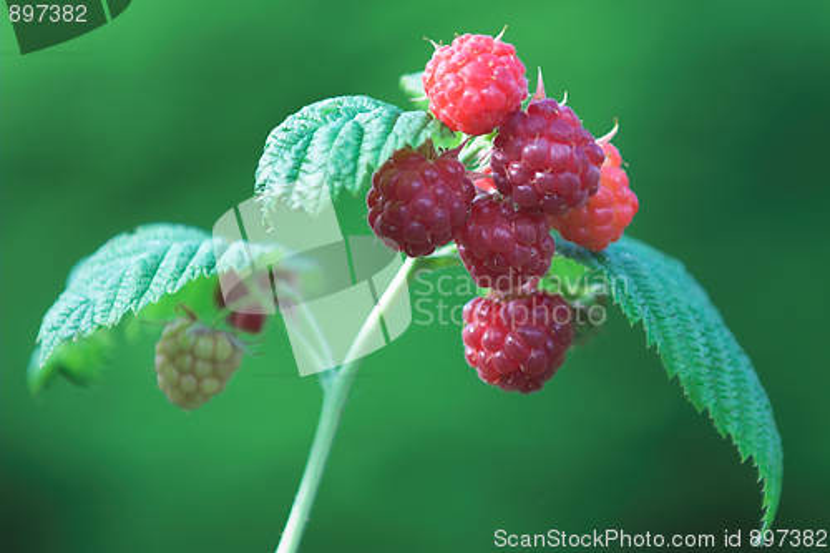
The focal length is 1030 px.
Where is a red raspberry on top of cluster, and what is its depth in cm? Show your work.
Location: (546, 158)
Endpoints: (522, 110), (571, 208)
Span in pixels = sqrt((571 - 522)**2 + (208 - 110)**2) = 110 px
Real span ~ 1.6 cm
Distance = focal length * real span / span in pixels = 1030 * 1.6 / 110 = 15.0 cm
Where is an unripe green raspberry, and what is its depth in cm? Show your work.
Location: (195, 362)
Endpoints: (173, 404), (213, 329)
Span in pixels = sqrt((213 - 173)**2 + (404 - 329)**2) = 85 px
Real span ~ 1.6 cm
Distance = focal length * real span / span in pixels = 1030 * 1.6 / 85 = 19.4 cm
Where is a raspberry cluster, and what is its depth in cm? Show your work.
Location: (503, 205)
Endpoints: (477, 35), (533, 391)
Span in pixels = sqrt((533 - 477)**2 + (391 - 35)**2) = 360 px
Real span ~ 5.5 cm
Distance = focal length * real span / span in pixels = 1030 * 5.5 / 360 = 15.7 cm
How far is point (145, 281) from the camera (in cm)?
17.7
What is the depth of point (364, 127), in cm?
15.1
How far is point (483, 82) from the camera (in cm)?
15.2
